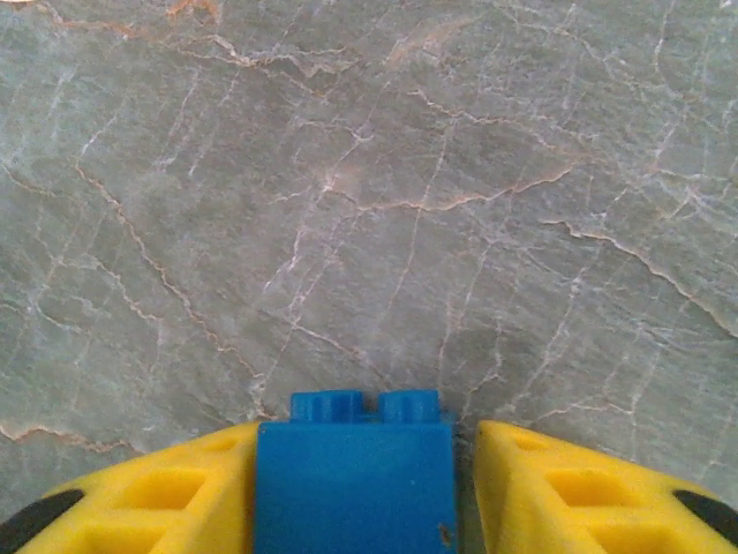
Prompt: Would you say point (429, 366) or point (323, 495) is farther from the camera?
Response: Point (429, 366)

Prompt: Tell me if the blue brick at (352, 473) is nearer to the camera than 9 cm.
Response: Yes

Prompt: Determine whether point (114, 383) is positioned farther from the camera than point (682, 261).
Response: Yes

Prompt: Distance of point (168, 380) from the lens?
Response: ~11.4 cm

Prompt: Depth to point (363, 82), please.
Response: ~12.2 cm

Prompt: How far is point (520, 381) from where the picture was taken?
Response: ~9.7 cm

